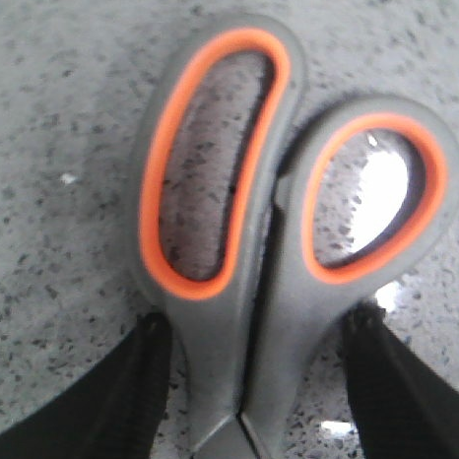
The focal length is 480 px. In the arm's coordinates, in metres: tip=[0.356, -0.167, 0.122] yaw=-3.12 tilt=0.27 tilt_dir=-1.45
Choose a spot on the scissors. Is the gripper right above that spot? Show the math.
Scissors: pixel (250, 328)
Going straight down, the gripper lands at: (261, 353)
Error right in the picture ~ -0.003 m
Error up in the picture ~ 0.006 m
Picture right, in the arm's axes = (cos(yaw), sin(yaw)) = (cos(-3.12), sin(-3.12)) = (-1.000, -0.022)
Picture up, in the arm's axes = (-sin(yaw), cos(yaw)) = (0.022, -1.000)
Move = error right * picture right + error up * picture up = -0.003 * (-1.000, -0.022) + 0.006 * (0.022, -1.000) = (0.003, -0.006) m
Goal = tip + move = (0.356, -0.167) + (0.003, -0.006) = (0.359, -0.173) m
Length of the move = sqrt(0.003**2 + (-0.006)**2) = 0.007 m
Lined up (within 0.02 m)? 0.007 < 0.02, so yes
